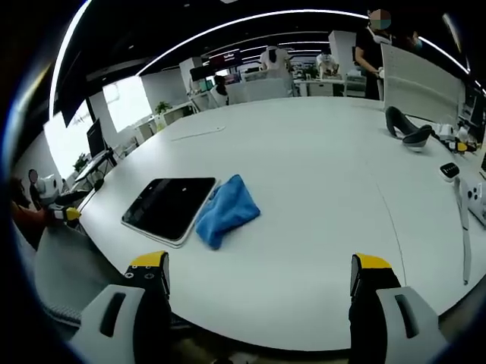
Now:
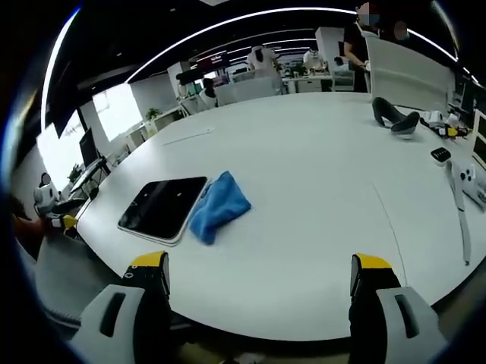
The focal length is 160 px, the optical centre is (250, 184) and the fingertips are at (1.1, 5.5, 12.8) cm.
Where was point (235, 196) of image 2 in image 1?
[244, 201]
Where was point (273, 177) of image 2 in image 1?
[284, 183]
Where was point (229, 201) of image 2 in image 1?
[238, 206]
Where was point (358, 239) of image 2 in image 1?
[362, 245]
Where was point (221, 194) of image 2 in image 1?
[230, 198]
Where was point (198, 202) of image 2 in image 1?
[206, 204]
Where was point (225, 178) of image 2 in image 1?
[235, 182]
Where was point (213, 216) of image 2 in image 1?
[221, 221]
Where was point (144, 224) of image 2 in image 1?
[148, 222]
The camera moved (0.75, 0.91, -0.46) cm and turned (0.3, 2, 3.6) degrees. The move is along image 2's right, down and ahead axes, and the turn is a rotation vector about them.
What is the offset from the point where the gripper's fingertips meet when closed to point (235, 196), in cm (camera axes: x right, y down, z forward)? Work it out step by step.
Same point in image 1: (244, 201)
Lens distortion: small
Corrected for the turn = (244, 201) rotated by (-0.3, -2, -3.6) degrees = (240, 202)
Parallax in y = 202 - 196 = 6 px, too small to triangulate
Depth: about 24.9 cm
Right of the camera = (x - centre x) * depth / focal length = (235 - 250) * 24.9 / 160 = -2.3 cm
Down from the camera = (y - centre y) * depth / focal length = (196 - 184) * 24.9 / 160 = 1.9 cm
Offset = (right, down, depth) - fingertips = (-2.3, 1.9, 24.9) - (1.1, 5.5, 12.8) = (-3.4, -3.6, 12.1) cm
Would closing now pinch that exact spot? no
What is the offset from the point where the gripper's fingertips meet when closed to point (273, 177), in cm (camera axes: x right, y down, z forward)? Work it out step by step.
Same point in image 1: (284, 183)
Lens distortion: small
Corrected for the turn = (284, 183) rotated by (-0.3, -2, -3.6) degrees = (278, 182)
Parallax in x = 278 - 273 = 5 px, too small to triangulate
Depth: about 28.8 cm
Right of the camera = (x - centre x) * depth / focal length = (273 - 250) * 28.8 / 160 = 4.1 cm
Down from the camera = (y - centre y) * depth / focal length = (177 - 184) * 28.8 / 160 = -1.3 cm
Offset = (right, down, depth) - fingertips = (4.1, -1.3, 28.8) - (1.1, 5.5, 12.8) = (3.0, -6.8, 16.0) cm
Would closing now pinch that exact spot? no
